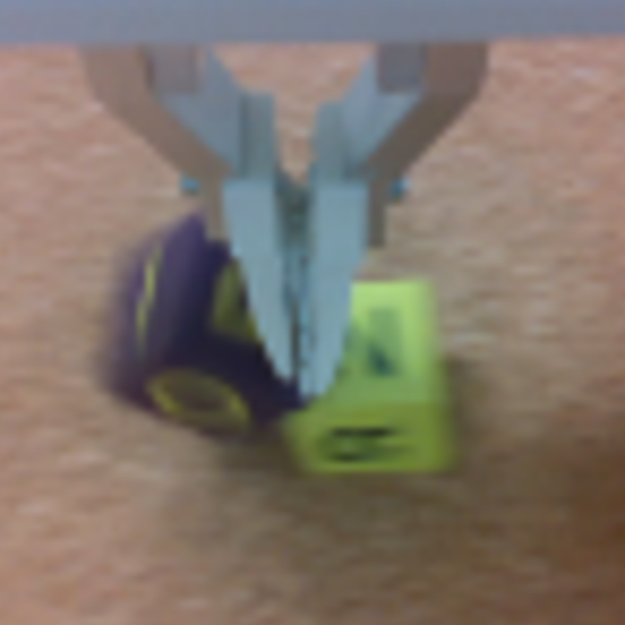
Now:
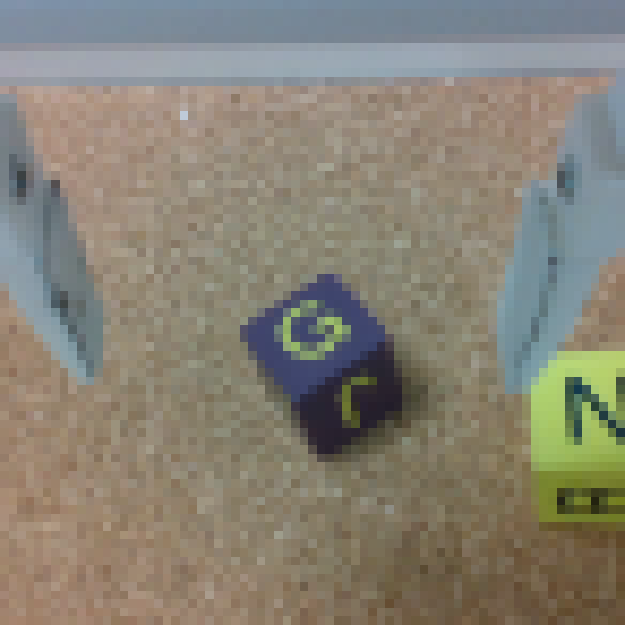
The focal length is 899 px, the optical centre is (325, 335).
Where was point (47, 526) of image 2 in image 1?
out of view
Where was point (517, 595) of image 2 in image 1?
[290, 551]
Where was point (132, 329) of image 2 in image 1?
out of view
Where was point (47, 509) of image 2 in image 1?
out of view
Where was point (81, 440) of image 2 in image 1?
out of view
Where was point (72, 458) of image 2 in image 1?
out of view
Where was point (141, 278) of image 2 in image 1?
out of view
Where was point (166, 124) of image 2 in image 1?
out of view
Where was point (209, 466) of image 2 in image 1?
out of view
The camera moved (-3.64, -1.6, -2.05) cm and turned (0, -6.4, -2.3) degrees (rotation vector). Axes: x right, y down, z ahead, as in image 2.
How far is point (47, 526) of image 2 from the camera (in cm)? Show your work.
In image 1: out of view, so can't triangulate
Depth ≈ 28.2 cm
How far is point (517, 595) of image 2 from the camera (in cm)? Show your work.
In image 1: (290, 551)
Lens distortion: small
Without the rotation = (290, 551) rotated by (0, 6.4, 2.3) degrees = (382, 552)
Disparity in x = 382 - 517 = -135 px
Pixels from centre = 382 - 325 = 57 px
Depth = (focal length × move right - pixels from centre × move ahead) / disparity = (899 × (-3.64) - 57 × (-2.05)) / (-135) = (-3272.36 - (-116.85)) / (-135) = -3155.51 / (-135) = 23.4 cm
